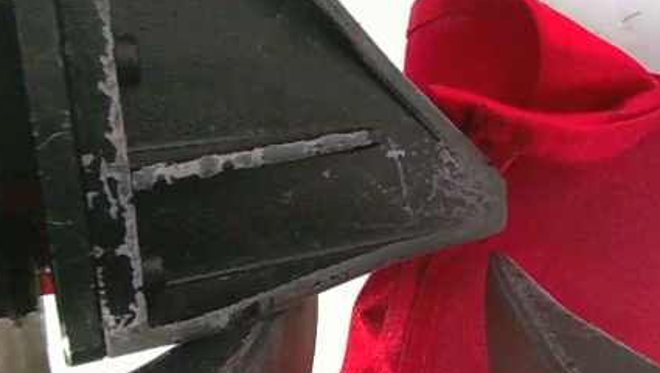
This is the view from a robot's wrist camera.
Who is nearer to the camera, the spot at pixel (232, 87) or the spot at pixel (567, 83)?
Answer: the spot at pixel (232, 87)
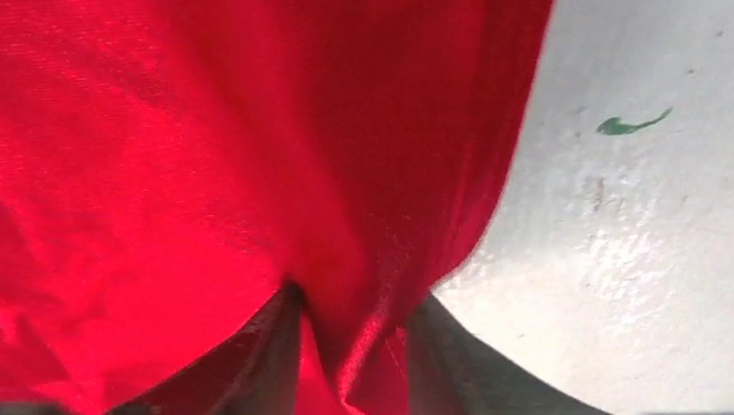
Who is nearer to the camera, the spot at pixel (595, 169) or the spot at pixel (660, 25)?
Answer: the spot at pixel (660, 25)
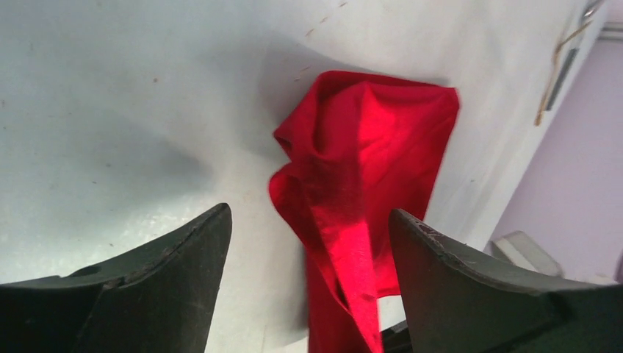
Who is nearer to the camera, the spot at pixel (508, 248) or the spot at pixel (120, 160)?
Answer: the spot at pixel (120, 160)
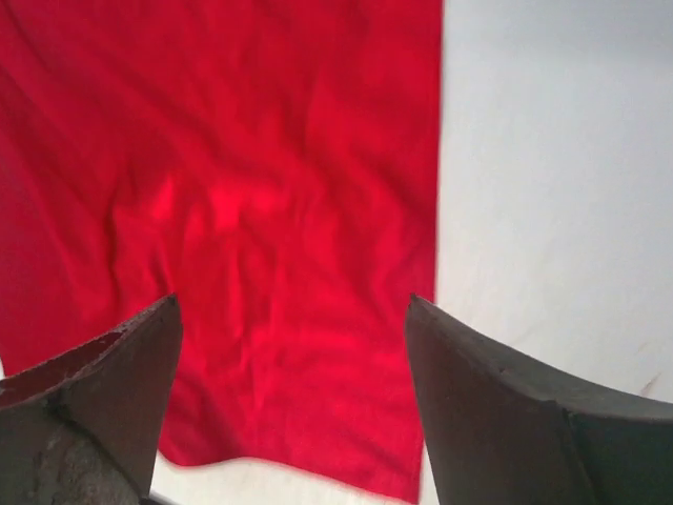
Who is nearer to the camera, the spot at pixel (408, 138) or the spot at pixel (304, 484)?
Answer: the spot at pixel (408, 138)
